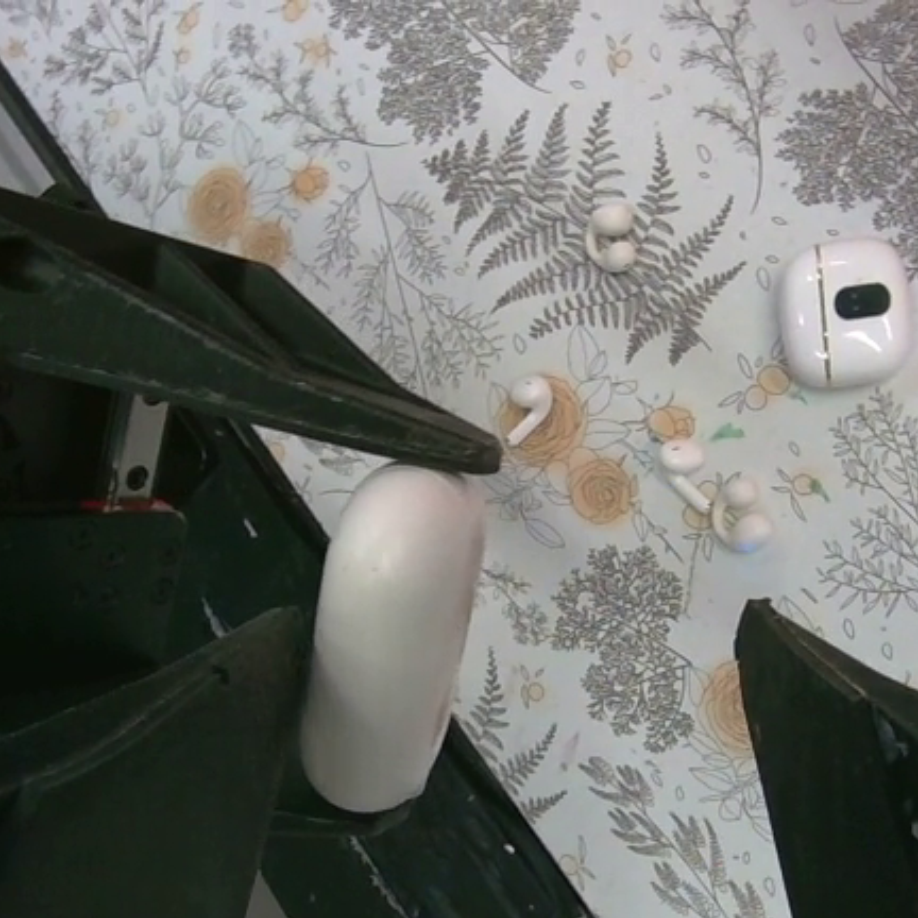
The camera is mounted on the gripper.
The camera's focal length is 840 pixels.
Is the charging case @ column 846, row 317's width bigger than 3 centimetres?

yes

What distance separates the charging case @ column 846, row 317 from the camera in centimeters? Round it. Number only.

30

